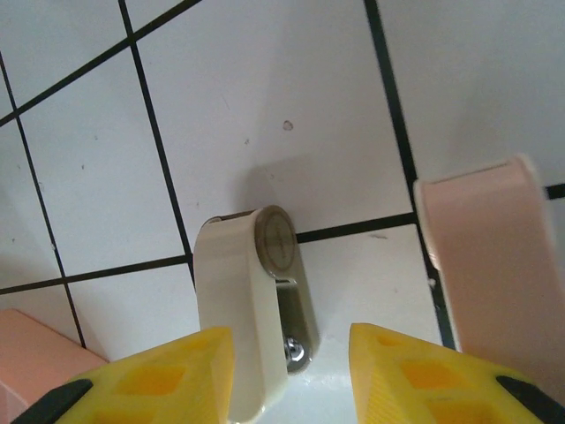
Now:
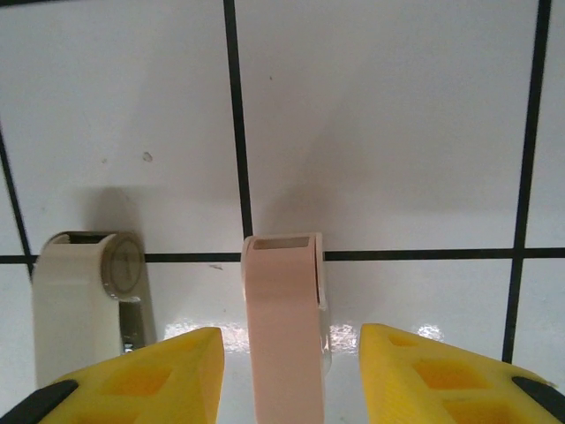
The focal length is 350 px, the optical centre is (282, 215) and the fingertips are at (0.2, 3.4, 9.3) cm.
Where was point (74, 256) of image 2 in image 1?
[227, 232]
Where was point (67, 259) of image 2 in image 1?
[220, 236]
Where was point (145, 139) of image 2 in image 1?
[283, 107]
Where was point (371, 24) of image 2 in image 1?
out of view
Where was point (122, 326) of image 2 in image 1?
[281, 314]
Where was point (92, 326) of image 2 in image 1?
[252, 302]
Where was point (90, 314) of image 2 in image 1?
[249, 289]
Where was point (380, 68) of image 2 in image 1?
out of view
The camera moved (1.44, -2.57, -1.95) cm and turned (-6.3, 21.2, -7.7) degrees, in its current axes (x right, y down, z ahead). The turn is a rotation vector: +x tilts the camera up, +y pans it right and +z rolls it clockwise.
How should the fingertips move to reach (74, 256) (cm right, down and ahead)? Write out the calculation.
Match in image 1: (227, 232)
Lens distortion: small
With the camera's turn undone = (227, 232) rotated by (6.3, -21.2, 7.7) degrees = (80, 175)
Shift in y = 175 - 256 = -81 px
Pixels from centre = 175 - 215 = -40 px
Depth = (focal length · move down - pixels from centre · move ahead) / shift = (350 · (-2.57) - (-40) · (-1.95)) / (-81) = (-899.5 - 78) / (-81) = -977.5 / (-81) = 12.1 cm
Right of the camera = (x - centre x) · depth / focal length = (74 - 282) · 12.1 / 350 = -7.2 cm
Down from the camera = (y - centre y) · depth / focal length = (256 - 215) · 12.1 / 350 = 1.4 cm
Offset = (right, down, depth) - fingertips = (-7.2, 1.4, 12.1) - (0.2, 3.4, 9.3) = (-7.4, -2.0, 2.8) cm
Would the fingertips close on that exact spot? no
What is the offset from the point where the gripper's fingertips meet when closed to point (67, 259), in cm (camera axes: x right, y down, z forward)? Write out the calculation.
Match in image 1: (220, 236)
Lens distortion: small
With the camera's turn undone = (220, 236) rotated by (6.3, -21.2, 7.7) degrees = (70, 178)
Shift in y = 178 - 259 = -81 px
Pixels from centre = 178 - 215 = -37 px
Depth = (focal length · move down - pixels from centre · move ahead) / shift = (350 · (-2.57) - (-37) · (-1.95)) / (-81) = (-899.5 - 72.15) / (-81) = -971.65 / (-81) = 12.0 cm
Right of the camera = (x - centre x) · depth / focal length = (67 - 282) · 12.0 / 350 = -7.4 cm
Down from the camera = (y - centre y) · depth / focal length = (259 - 215) · 12.0 / 350 = 1.5 cm
Offset = (right, down, depth) - fingertips = (-7.4, 1.5, 12.0) - (0.2, 3.4, 9.3) = (-7.6, -1.9, 2.7) cm
Would the fingertips close on that exact spot? no
